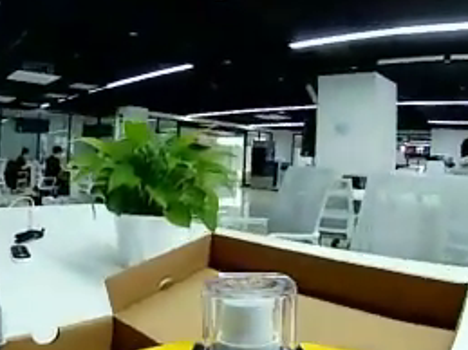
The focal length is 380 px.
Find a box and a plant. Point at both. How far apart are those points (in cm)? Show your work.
Box: pixel (391, 316), depth: about 31.0 cm
Plant: pixel (145, 172), depth: about 77.9 cm
Difference across the image: about 35.6 cm
Depth difference = 77.9 - 31.0 = 46.9 cm
Total distance = sqrt(difference across the image^2 + depth difference^2) = sqrt(35.6^2 + 46.9^2) = 58.9 cm
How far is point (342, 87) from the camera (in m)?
5.71
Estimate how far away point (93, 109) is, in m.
5.43
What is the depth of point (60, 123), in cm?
540.9
